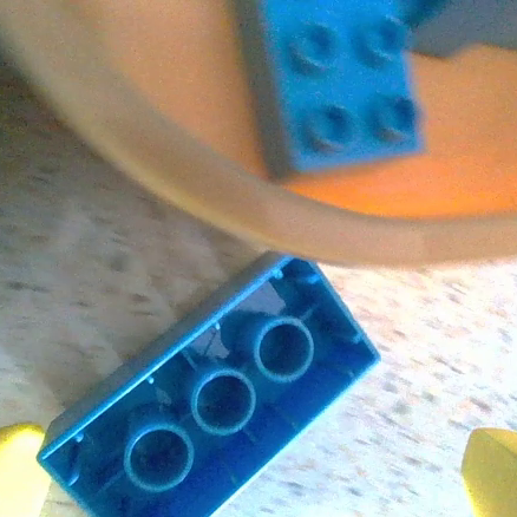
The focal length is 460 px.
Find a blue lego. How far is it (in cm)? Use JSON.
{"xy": [326, 61], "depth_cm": 9.5}
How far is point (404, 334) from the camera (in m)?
0.128
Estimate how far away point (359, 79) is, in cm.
9.8
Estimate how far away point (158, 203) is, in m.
0.108
